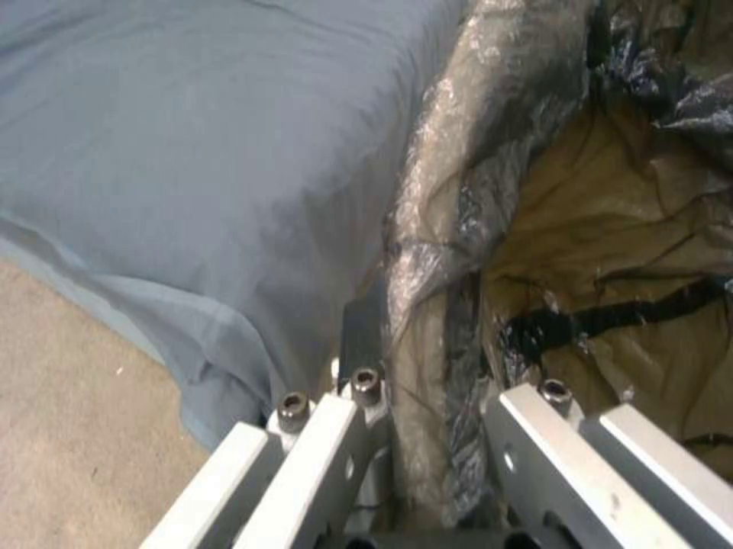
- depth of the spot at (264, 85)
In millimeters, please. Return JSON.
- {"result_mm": 426}
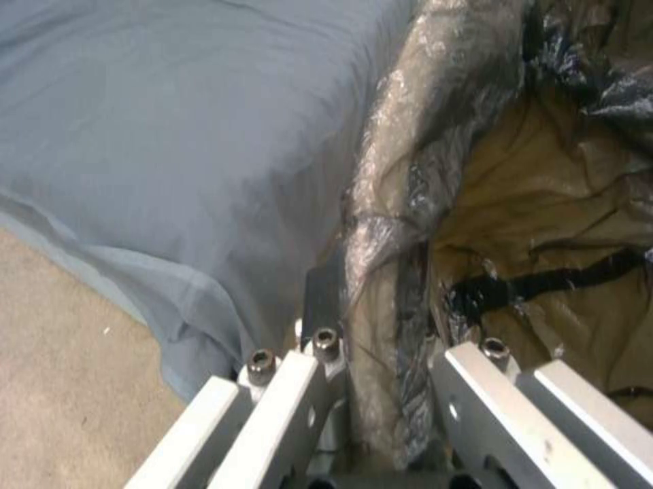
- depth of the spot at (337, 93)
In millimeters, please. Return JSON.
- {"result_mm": 434}
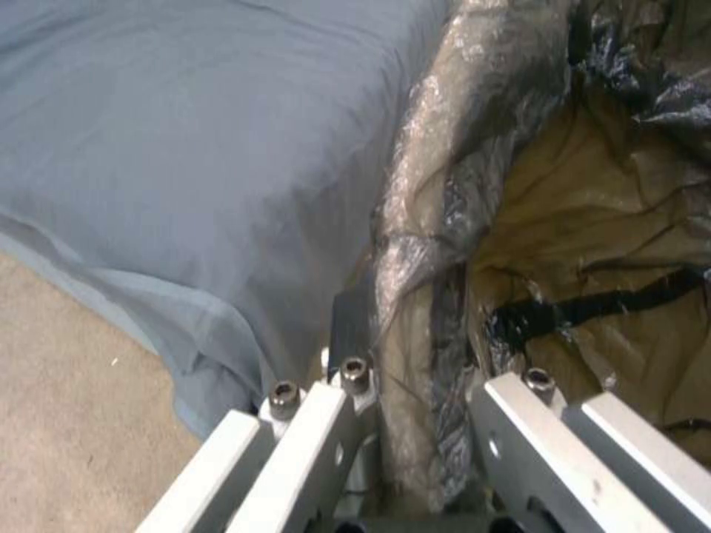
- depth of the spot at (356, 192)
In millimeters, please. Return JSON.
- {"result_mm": 428}
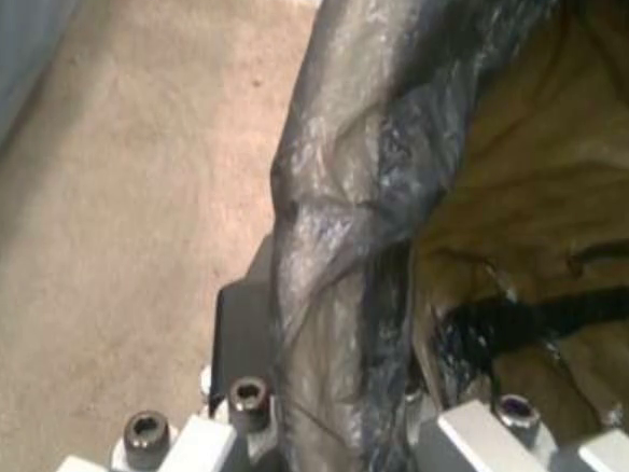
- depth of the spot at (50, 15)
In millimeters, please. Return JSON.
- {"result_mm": 593}
